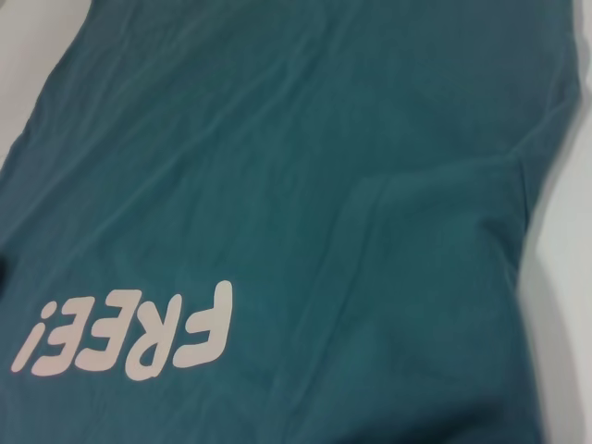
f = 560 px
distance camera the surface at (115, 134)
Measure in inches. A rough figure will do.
19

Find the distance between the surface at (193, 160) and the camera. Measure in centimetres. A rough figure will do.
40

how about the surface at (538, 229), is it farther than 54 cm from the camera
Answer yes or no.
No

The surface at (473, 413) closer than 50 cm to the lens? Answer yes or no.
Yes

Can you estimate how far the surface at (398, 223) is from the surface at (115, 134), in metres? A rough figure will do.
0.31

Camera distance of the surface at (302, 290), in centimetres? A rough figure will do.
28

